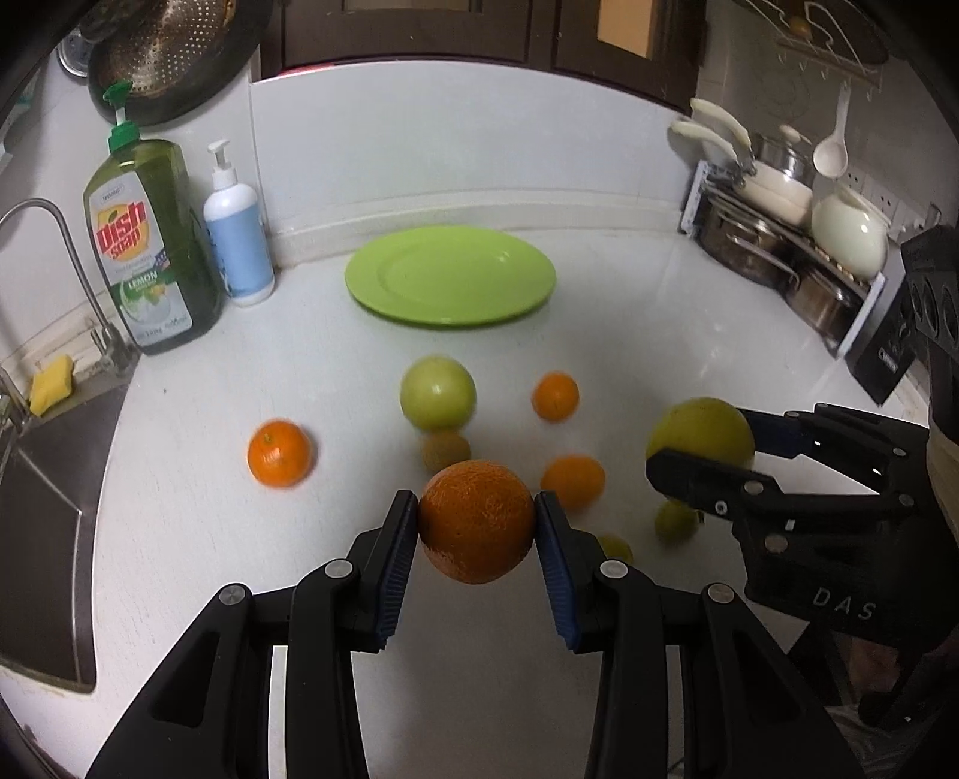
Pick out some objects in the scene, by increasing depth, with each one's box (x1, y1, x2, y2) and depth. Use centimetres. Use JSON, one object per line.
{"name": "green apple", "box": [400, 355, 476, 431], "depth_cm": 21.6}
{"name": "blue white pump bottle", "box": [203, 140, 275, 306], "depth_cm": 25.9}
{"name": "green plate", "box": [345, 226, 556, 327], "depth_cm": 37.7}
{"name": "stainless steel pot", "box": [698, 197, 800, 292], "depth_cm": 43.8}

